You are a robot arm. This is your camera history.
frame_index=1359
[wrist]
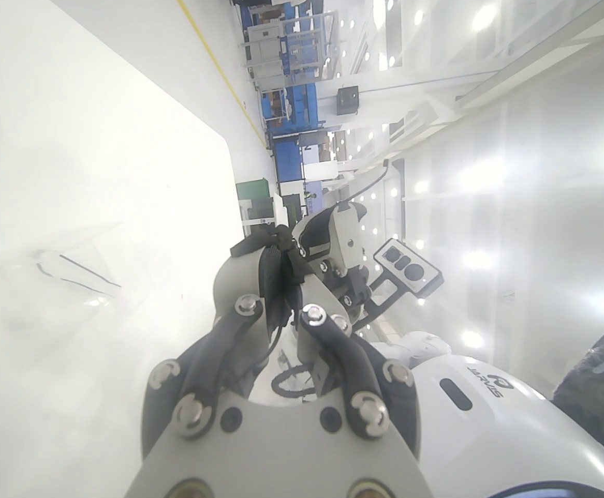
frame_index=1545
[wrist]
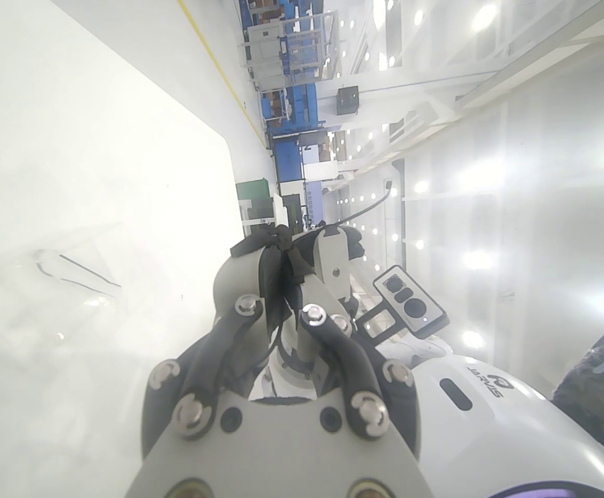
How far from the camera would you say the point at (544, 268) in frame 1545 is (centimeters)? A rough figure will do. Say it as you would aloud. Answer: Three hundred fifty-two centimetres.
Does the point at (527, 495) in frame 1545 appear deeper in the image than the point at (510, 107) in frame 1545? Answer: No.
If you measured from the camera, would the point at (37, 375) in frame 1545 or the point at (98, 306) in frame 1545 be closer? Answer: The point at (37, 375) in frame 1545.
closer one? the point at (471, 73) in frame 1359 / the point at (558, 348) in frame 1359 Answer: The point at (558, 348) in frame 1359.
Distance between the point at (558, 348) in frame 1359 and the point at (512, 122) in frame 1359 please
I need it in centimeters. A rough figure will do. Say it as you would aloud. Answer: Three hundred thirty-two centimetres.
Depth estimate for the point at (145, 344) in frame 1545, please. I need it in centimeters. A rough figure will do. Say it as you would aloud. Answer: Thirty-one centimetres.
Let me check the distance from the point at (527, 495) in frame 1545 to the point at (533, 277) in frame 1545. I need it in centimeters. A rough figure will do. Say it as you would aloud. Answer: Four hundred fifty-four centimetres.
